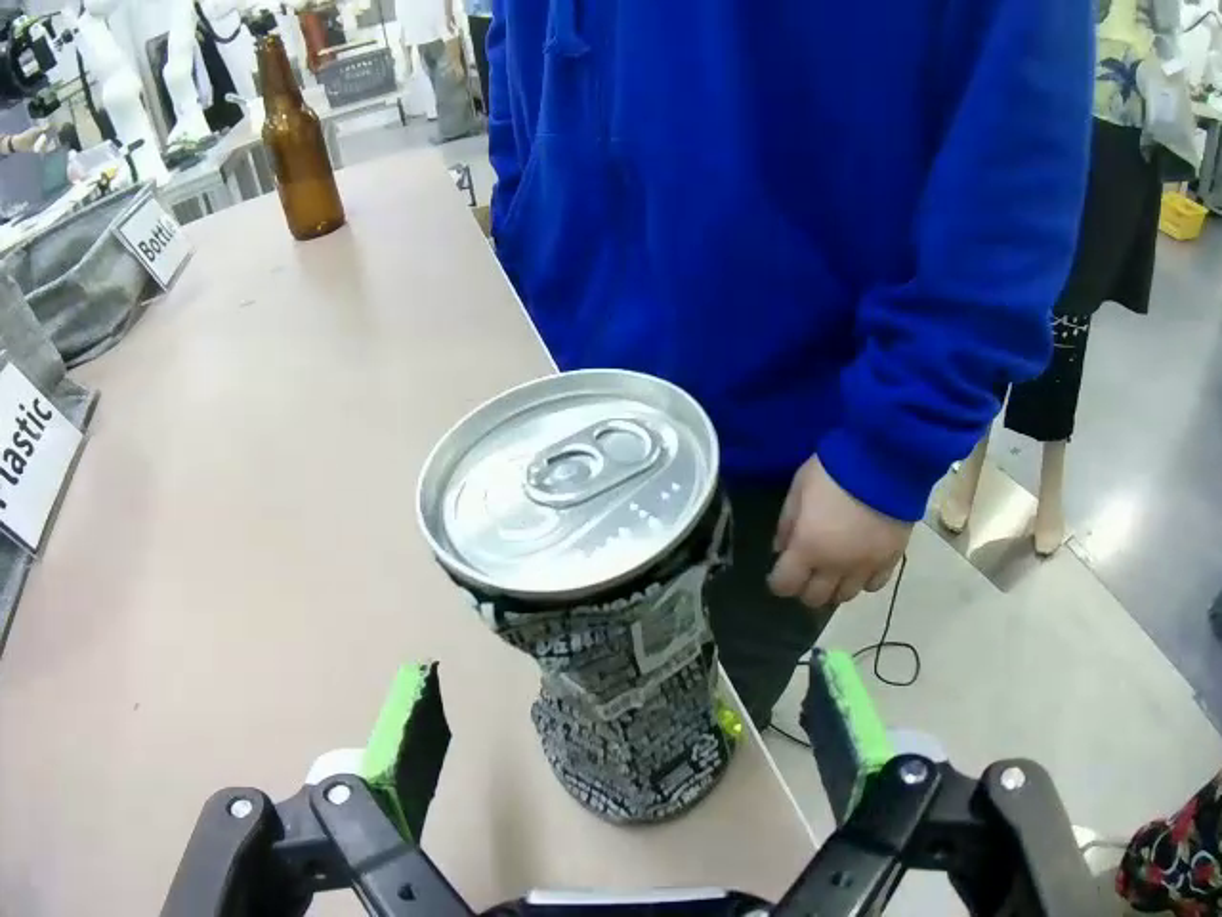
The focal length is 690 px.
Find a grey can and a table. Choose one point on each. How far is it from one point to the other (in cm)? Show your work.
Grey can: pixel (596, 595), depth ≈ 9.8 cm
Table: pixel (251, 480), depth ≈ 30.5 cm
Offset in the image plane ≈ 17.5 cm
Depth offset = 30.5 - 9.8 = 20.7 cm
Total distance = √(offset in the image plane² + depth offset²) = √(17.5² + 20.7²) = 27.1 cm
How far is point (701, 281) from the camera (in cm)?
37.6
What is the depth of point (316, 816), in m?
0.091
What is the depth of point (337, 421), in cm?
33.3
